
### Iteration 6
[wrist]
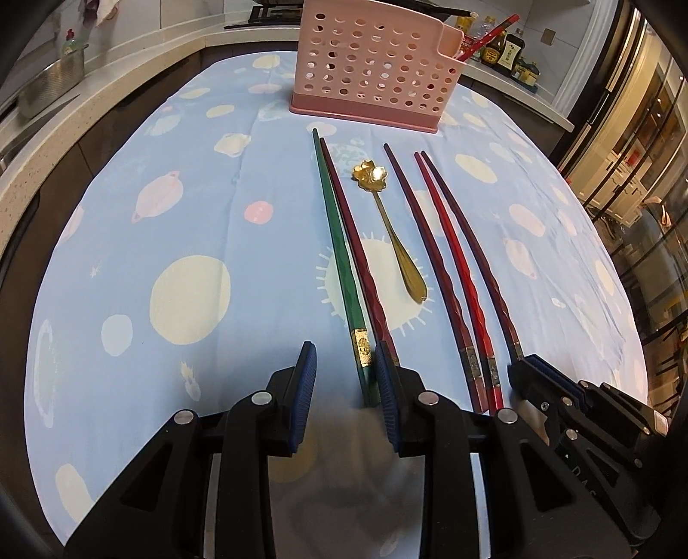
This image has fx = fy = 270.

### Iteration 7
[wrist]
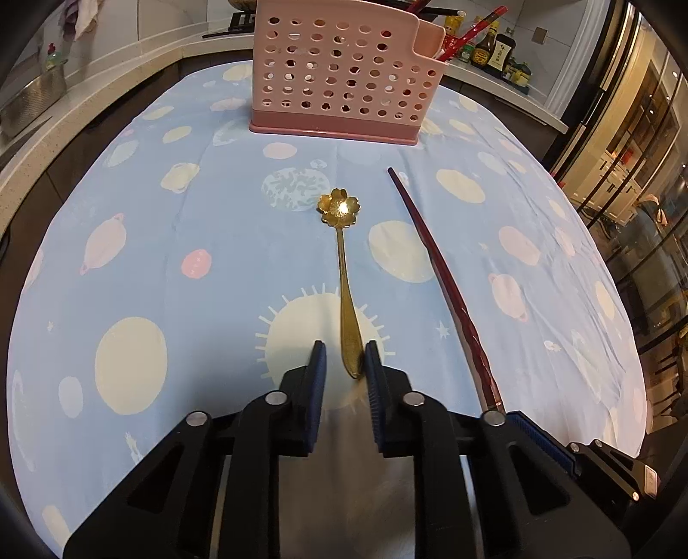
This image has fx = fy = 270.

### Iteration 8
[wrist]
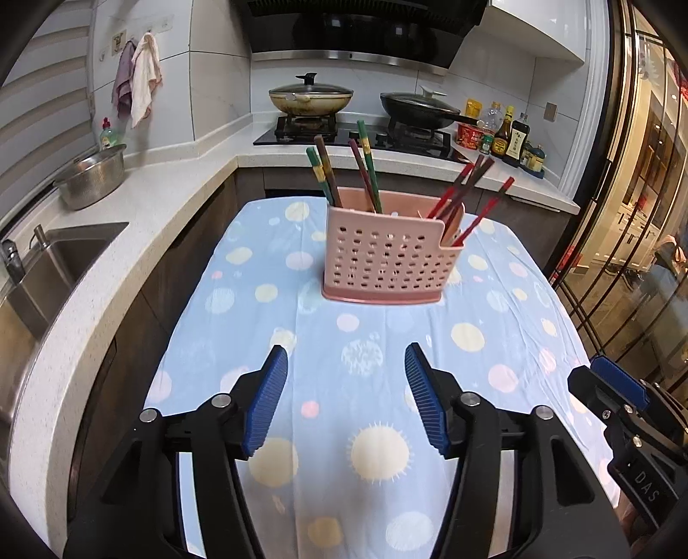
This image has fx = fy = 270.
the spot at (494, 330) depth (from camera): 36 cm.
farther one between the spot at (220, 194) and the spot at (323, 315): The spot at (220, 194).
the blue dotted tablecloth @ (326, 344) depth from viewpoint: 32 cm.
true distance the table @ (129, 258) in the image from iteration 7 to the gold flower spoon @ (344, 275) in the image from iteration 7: 14 cm.
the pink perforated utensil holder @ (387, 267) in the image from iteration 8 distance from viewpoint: 34 cm.
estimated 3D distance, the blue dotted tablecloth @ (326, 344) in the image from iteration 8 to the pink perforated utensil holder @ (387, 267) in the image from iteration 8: 12 cm.
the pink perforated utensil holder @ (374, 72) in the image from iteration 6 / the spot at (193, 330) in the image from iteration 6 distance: 28 cm.
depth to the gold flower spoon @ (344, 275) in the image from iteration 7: 15 cm.
